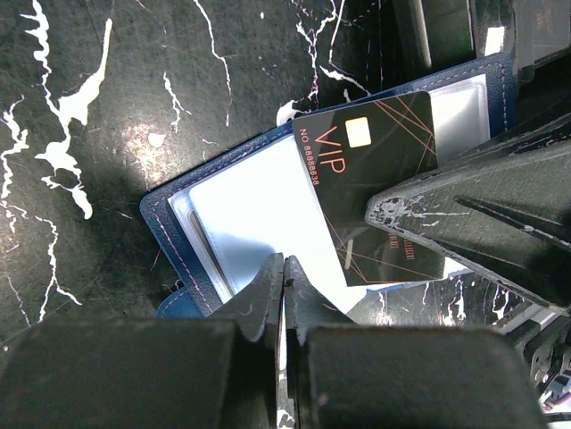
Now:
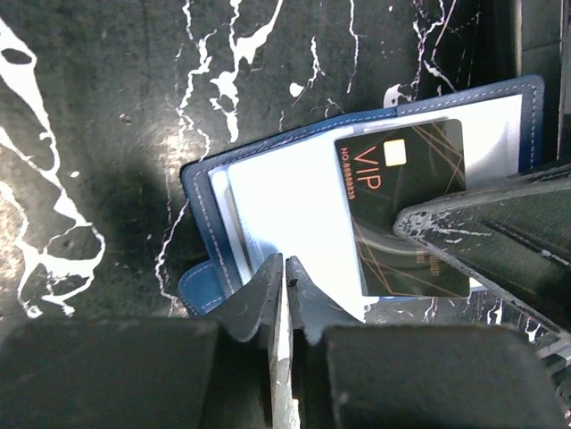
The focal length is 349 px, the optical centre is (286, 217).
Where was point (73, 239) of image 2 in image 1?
out of view
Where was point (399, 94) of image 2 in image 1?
[295, 111]
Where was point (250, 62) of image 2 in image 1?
[84, 122]
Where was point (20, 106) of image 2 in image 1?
out of view
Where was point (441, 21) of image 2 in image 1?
[332, 16]
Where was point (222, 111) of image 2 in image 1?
[63, 188]
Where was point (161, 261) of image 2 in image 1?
hidden
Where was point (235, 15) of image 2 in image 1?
[47, 71]
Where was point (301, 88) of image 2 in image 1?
[163, 137]
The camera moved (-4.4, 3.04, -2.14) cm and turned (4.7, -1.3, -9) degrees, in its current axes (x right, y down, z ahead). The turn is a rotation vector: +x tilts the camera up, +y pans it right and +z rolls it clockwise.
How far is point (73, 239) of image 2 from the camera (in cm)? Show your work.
In image 1: out of view, so can't triangulate
Estimated depth ≈ 12.3 cm
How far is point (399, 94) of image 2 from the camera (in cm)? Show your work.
In image 1: (295, 111)
Lens distortion: small
Corrected for the turn = (295, 111) rotated by (-4.7, 1.3, 9) degrees = (317, 145)
Shift in x = 317 - 399 = -82 px
Pixels from centre = 317 - 286 = 31 px
Depth = (focal length · move right - pixels from centre · move ahead) / shift = (349 · (-4.4) - 31 · (-2.14)) / (-82) = (-1535.6 - (-66.34)) / (-82) = -1469.26 / (-82) = 17.9 cm
